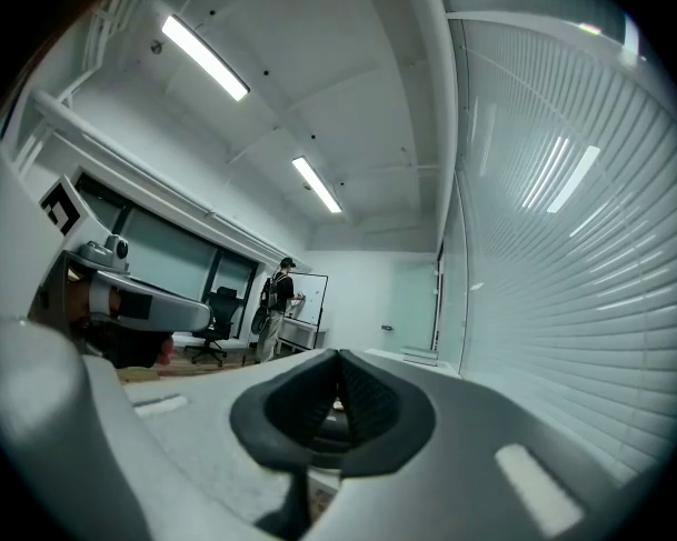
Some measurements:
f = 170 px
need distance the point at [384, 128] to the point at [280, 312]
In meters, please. 3.121 m
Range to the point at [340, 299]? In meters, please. 3.567 m
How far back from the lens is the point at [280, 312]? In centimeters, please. 253.2 cm
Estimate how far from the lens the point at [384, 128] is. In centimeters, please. 183.1 cm
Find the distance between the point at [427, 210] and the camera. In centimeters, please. 325.4 cm
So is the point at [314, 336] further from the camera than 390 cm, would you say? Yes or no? No
